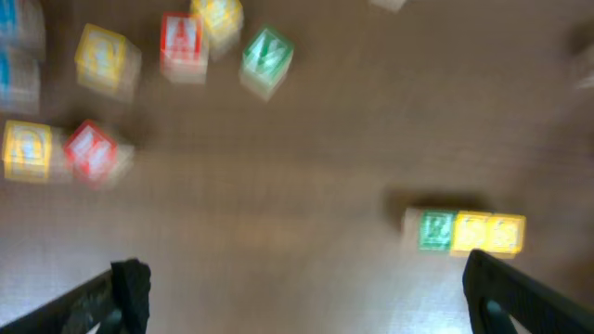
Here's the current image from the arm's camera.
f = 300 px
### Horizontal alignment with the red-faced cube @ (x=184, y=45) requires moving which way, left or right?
left

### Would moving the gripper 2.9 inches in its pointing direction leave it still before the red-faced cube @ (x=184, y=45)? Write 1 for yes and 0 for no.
1

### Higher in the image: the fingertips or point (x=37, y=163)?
point (x=37, y=163)

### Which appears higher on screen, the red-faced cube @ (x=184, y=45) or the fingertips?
the red-faced cube @ (x=184, y=45)

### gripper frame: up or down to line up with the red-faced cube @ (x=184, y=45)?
up

